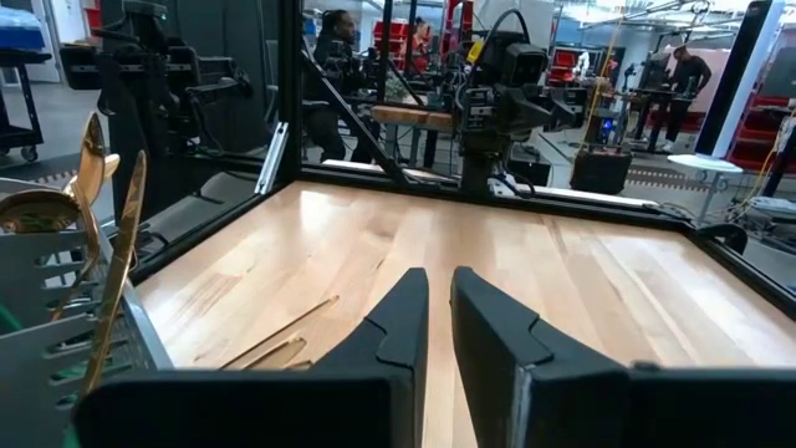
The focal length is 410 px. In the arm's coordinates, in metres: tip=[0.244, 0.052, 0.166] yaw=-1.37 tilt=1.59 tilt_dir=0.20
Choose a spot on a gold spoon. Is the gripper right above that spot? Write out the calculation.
Gold spoon: pixel (95, 159)
Going straight down, the gripper lands: below the picture
Error right in the picture ~ -0.193 m
Error up in the picture ~ 0.145 m
Picture right, in the arm's axes = (cos(yaw), sin(yaw)) = (cos(-1.37), sin(-1.37)) = (0.199, -0.980)
Picture up, in the arm's axes = (-sin(yaw), cos(yaw)) = (0.980, 0.199)
Move = error right * picture right + error up * picture up = -0.193 * (0.199, -0.980) + 0.145 * (0.980, 0.199) = (0.104, 0.218) m
Target = tip + move = (0.244, 0.052) + (0.104, 0.218) = (0.348, 0.270) m
Length of the move = sqrt(0.104**2 + 0.218**2) = 0.242 m
Lined up (within 0.02 m)? 0.242 >= 0.02, so no
